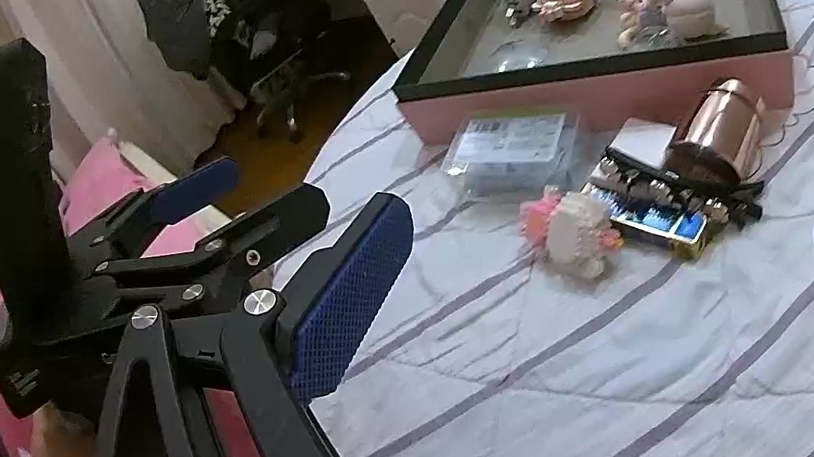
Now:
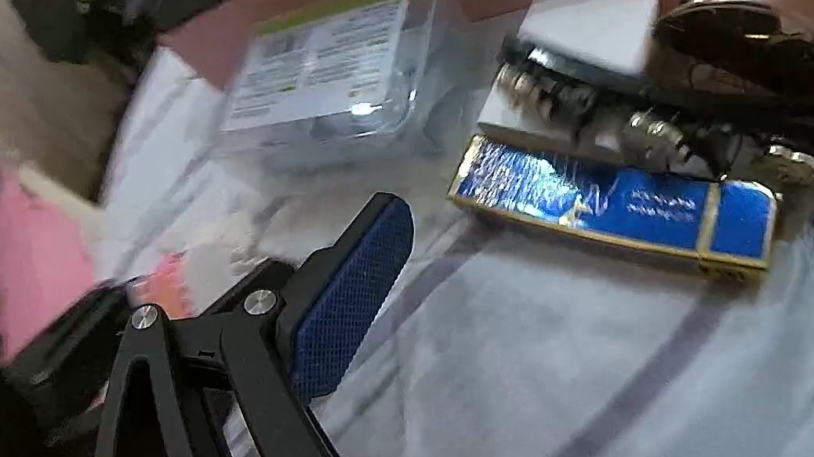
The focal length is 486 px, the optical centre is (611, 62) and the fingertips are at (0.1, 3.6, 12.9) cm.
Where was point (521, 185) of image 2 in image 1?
[603, 204]
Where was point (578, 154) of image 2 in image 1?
[629, 195]
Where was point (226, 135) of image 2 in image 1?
[452, 164]
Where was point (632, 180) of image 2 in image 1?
[649, 208]
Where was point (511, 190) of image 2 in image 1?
[599, 205]
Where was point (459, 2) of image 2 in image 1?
[586, 121]
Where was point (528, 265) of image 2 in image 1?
[600, 239]
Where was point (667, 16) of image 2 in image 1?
[673, 144]
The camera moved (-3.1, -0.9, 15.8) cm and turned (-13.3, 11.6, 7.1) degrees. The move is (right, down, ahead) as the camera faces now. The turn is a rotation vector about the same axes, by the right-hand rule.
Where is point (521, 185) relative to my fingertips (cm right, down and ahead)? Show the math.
In image 1: (603, 204)
Lens distortion: small
With the camera's turn undone = (603, 204) rotated by (13.3, -11.6, -7.1) degrees = (516, 95)
Disparity in y = 95 - 185 = -90 px
Pixels from centre = 95 - 62 = 33 px
Depth = (focal length * move down - pixels from centre * move ahead) / disparity = (486 * (-0.9) - 33 * 15.8) / (-90) = (-437.4 - 521.4) / (-90) = -958.8 / (-90) = 10.7 cm
Right of the camera = (x - centre x) * depth / focal length = (521 - 611) * 10.7 / 486 = -2.0 cm
Down from the camera = (y - centre y) * depth / focal length = (185 - 62) * 10.7 / 486 = 2.7 cm
Offset = (right, down, depth) - fingertips = (-2.0, 2.7, 10.7) - (0.1, 3.6, 12.9) = (-2.1, -0.9, -2.2) cm
If I closed now, would that point be between the fingertips? maybe
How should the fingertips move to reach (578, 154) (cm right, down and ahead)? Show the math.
In image 1: (629, 195)
Lens distortion: small
With the camera's turn undone = (629, 195) rotated by (13.3, -11.6, -7.1) degrees = (540, 83)
Disparity in y = 83 - 154 = -71 px
Pixels from centre = 83 - 62 = 21 px
Depth = (focal length * move down - pixels from centre * move ahead) / disparity = (486 * (-0.9) - 21 * 15.8) / (-71) = (-437.4 - 331.8) / (-71) = -769.2 / (-71) = 10.8 cm
Right of the camera = (x - centre x) * depth / focal length = (578 - 611) * 10.8 / 486 = -0.7 cm
Down from the camera = (y - centre y) * depth / focal length = (154 - 62) * 10.8 / 486 = 2.0 cm
Offset = (right, down, depth) - fingertips = (-0.7, 2.0, 10.8) - (0.1, 3.6, 12.9) = (-0.8, -1.6, -2.1) cm
If I closed now, would that point be between the fingertips? no
